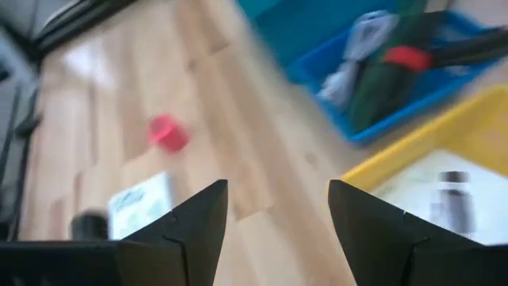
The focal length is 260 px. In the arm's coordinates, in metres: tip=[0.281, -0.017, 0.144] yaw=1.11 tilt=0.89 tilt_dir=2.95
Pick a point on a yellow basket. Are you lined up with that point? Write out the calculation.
Yellow basket: pixel (468, 132)
Spot straight below the gripper: (317, 240)
Error right in the picture ≈ 0.147 m
Error up in the picture ≈ 0.088 m
Picture right, in the arm's axes = (cos(yaw), sin(yaw)) = (cos(1.11), sin(1.11)) = (0.445, 0.896)
Picture up, in the arm's axes = (-sin(yaw), cos(yaw)) = (-0.896, 0.445)
Move = error right × picture right + error up × picture up = 0.147 × (0.445, 0.896) + 0.088 × (-0.896, 0.445) = (-0.013, 0.171) m
New position = tip + move = (0.281, -0.017) + (-0.013, 0.171) = (0.268, 0.154) m
Length of the move = √((-0.013)² + 0.171²) = 0.171 m
Lined up (within 0.02 m)? 0.171 ≥ 0.02, so no
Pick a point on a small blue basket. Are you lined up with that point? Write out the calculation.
Small blue basket: pixel (457, 25)
Spot straight below the gripper: (317, 240)
Error right in the picture ≈ 0.152 m
Error up in the picture ≈ 0.177 m
Picture right, in the arm's axes = (cos(yaw), sin(yaw)) = (cos(1.11), sin(1.11)) = (0.445, 0.896)
Picture up, in the arm's axes = (-sin(yaw), cos(yaw)) = (-0.896, 0.445)
Move = error right × picture right + error up × picture up = 0.152 × (0.445, 0.896) + 0.177 × (-0.896, 0.445) = (-0.091, 0.215) m
New position = tip + move = (0.281, -0.017) + (-0.091, 0.215) = (0.190, 0.198) m
Length of the move = √((-0.091)² + 0.215²) = 0.233 m
Lined up (within 0.02 m)? 0.233 ≥ 0.02, so no
